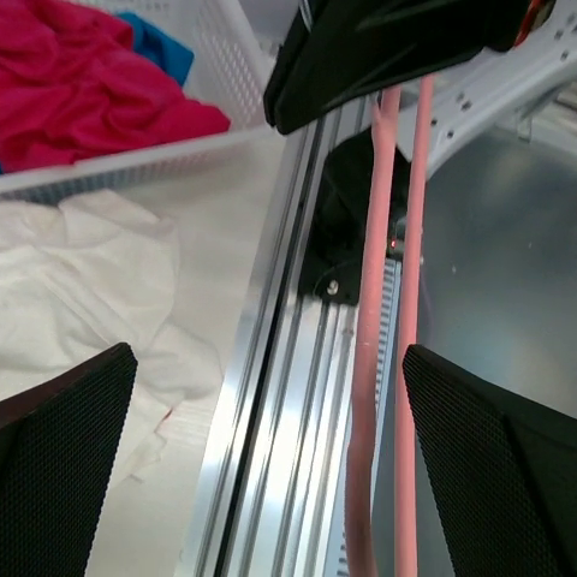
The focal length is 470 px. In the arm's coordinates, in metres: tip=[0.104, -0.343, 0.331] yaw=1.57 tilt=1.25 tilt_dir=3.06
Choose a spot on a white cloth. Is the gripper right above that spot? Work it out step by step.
White cloth: pixel (52, 285)
Going straight down, the gripper lands at: (188, 434)
Gap right in the image ≈ -0.113 m
Gap up in the image ≈ 0.089 m
Image right, in the arm's axes = (cos(yaw), sin(yaw)) = (cos(1.57), sin(1.57)) = (0.001, 1.000)
Image up, in the arm's axes = (-sin(yaw), cos(yaw)) = (-1.000, 0.001)
Move = gap right × image right + gap up × image up = -0.113 × (0.001, 1.000) + 0.089 × (-1.000, 0.001) = (-0.089, -0.113) m
Target = tip + move = (0.104, -0.343) + (-0.089, -0.113) = (0.015, -0.456) m
Distance to move = √((-0.089)² + (-0.113)²) = 0.144 m
Lined up (within 0.02 m)? 0.144 ≥ 0.02, so no
